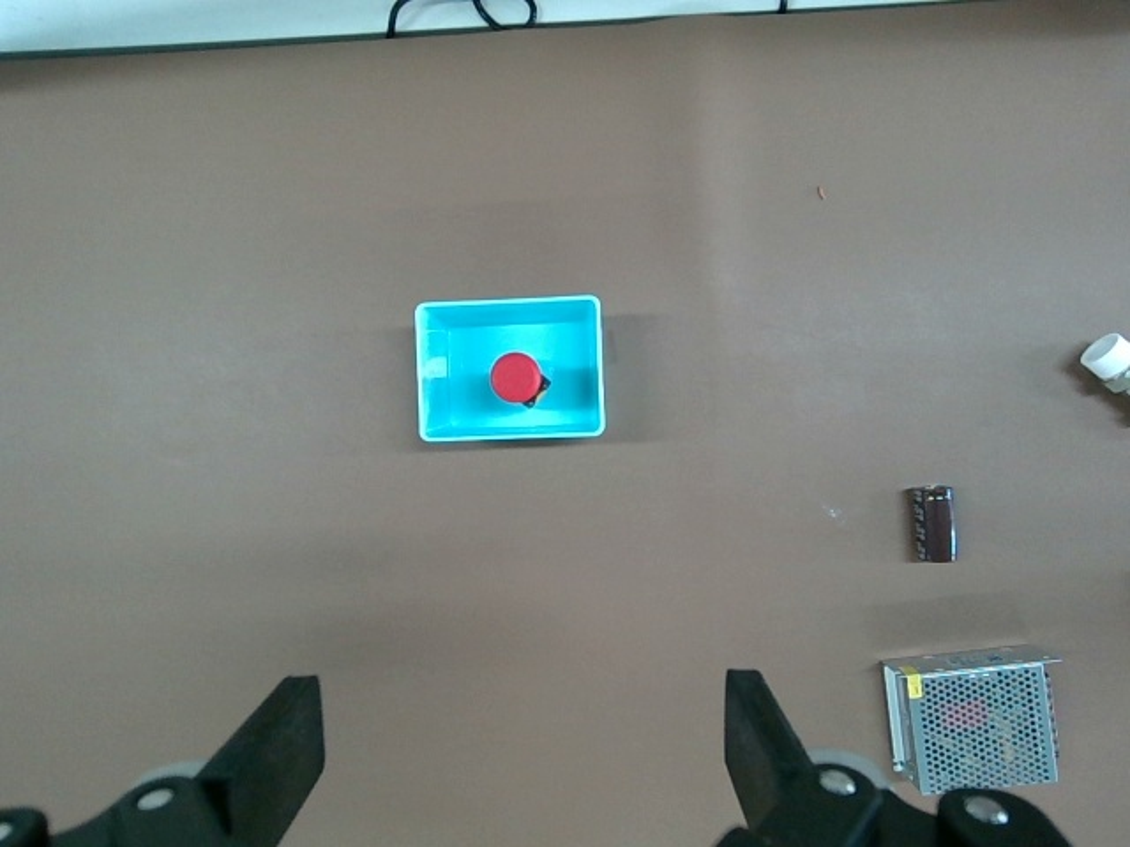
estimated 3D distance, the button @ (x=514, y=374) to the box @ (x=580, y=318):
4 inches.
